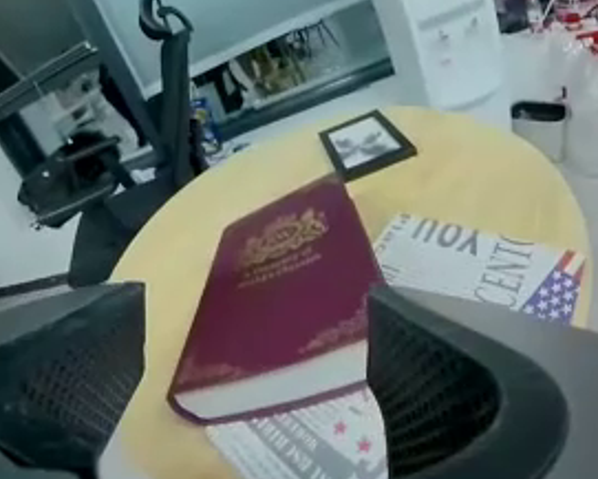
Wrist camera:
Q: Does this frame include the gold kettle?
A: No
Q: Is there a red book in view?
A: Yes
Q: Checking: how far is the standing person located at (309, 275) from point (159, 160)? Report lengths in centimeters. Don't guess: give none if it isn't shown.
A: none
